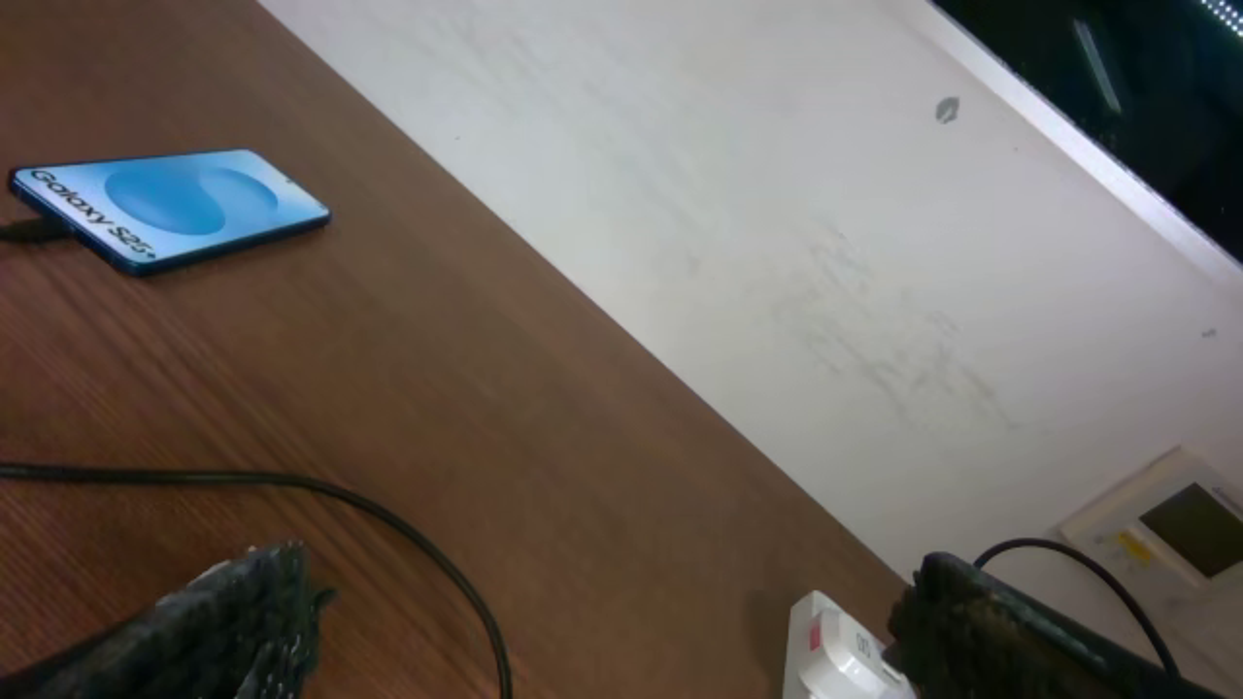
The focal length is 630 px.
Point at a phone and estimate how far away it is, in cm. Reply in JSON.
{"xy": [169, 210], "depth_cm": 34.1}
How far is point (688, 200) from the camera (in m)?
0.598
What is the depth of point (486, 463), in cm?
36.9
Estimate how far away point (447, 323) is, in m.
0.450
